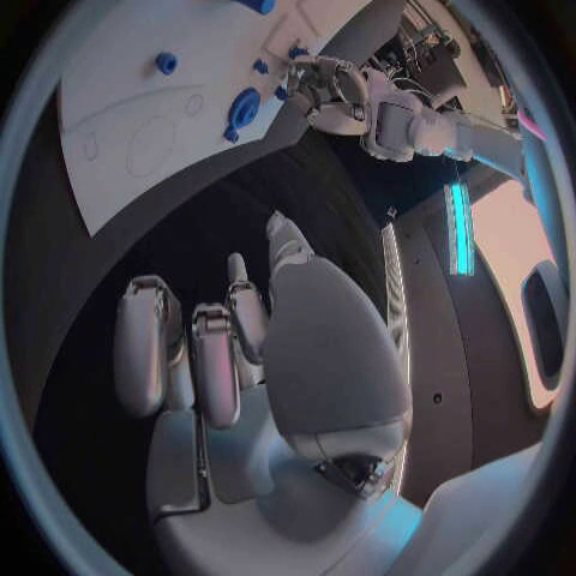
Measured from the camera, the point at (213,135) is 0.2 metres away.
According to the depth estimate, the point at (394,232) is 2.4 metres from the camera.
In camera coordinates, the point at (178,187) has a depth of 0.2 metres.
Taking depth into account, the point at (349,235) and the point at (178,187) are 1.6 metres apart.
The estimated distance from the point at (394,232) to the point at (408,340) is 1.6 metres.
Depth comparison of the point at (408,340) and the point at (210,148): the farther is the point at (408,340).
